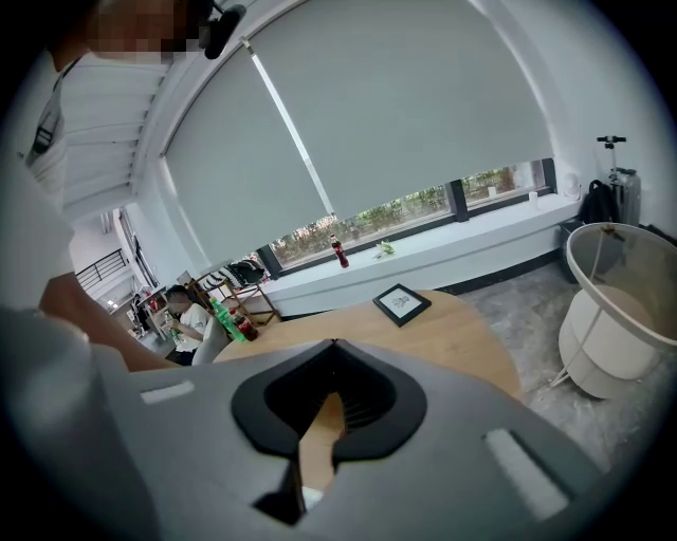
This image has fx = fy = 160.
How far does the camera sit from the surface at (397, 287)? 53.0cm
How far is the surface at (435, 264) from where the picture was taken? 85.8cm
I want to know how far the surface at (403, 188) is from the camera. 89.5cm
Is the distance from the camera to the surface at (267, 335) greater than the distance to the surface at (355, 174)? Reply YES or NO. NO
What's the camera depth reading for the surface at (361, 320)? 48.3cm
